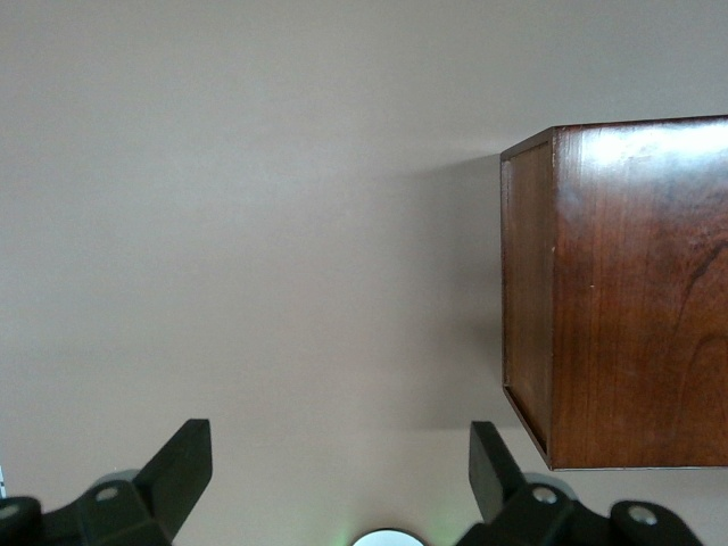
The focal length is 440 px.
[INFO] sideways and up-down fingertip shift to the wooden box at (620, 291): right by 9.9 inches / up by 1.0 inches
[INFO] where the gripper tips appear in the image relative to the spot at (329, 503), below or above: above
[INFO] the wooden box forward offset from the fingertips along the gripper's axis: 10.2 inches
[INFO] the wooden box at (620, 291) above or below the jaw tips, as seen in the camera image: above
